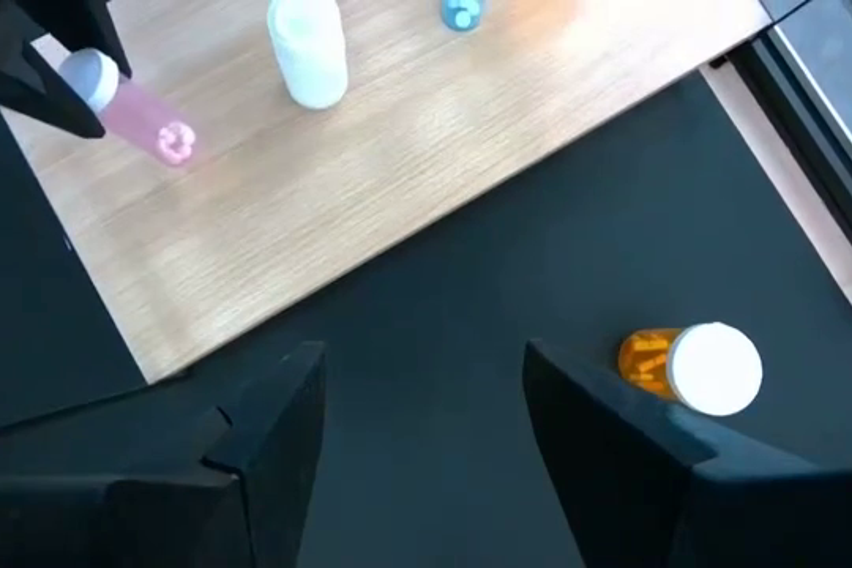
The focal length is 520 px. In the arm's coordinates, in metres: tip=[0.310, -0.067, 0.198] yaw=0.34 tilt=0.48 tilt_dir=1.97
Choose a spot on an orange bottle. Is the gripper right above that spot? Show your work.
Orange bottle: at (691, 366)
Where the gripper would land: (415, 356)
Offset right in the picture ≈ 0.135 m
Offset up in the picture ≈ -0.004 m
Picture right, in the arm's axes = (cos(yaw), sin(yaw)) = (cos(0.34), sin(0.34)) = (0.943, 0.333)
Picture up, in the arm's axes = (-sin(yaw), cos(yaw)) = (-0.333, 0.943)
Move = offset right * picture right + offset up * picture up = 0.135 * (0.943, 0.333) + (-0.004) * (-0.333, 0.943) = (0.129, 0.041) m
Goal = tip + move = (0.310, -0.067) + (0.129, 0.041) = (0.439, -0.026) m
Distance to move = sqrt(0.129^2 + 0.041^2) = 0.135 m
Lined up (within 0.02 m)? 0.135 >= 0.02, so no
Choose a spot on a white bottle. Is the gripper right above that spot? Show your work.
White bottle: at (308, 51)
Where the gripper would land: (415, 356)
Offset right in the picture ≈ -0.047 m
Offset up in the picture ≈ 0.133 m
Picture right, in the arm's axes = (cos(yaw), sin(yaw)) = (cos(0.34), sin(0.34)) = (0.943, 0.333)
Picture up, in the arm's axes = (-sin(yaw), cos(yaw)) = (-0.333, 0.943)
Move = offset right * picture right + offset up * picture up = -0.047 * (0.943, 0.333) + 0.133 * (-0.333, 0.943) = (-0.089, 0.110) m
Goal = tip + move = (0.310, -0.067) + (-0.089, 0.110) = (0.221, 0.043) m
Distance to move = sqrt((-0.089)^2 + 0.110^2) = 0.141 m
Lined up (within 0.02 m)? 0.141 >= 0.02, so no
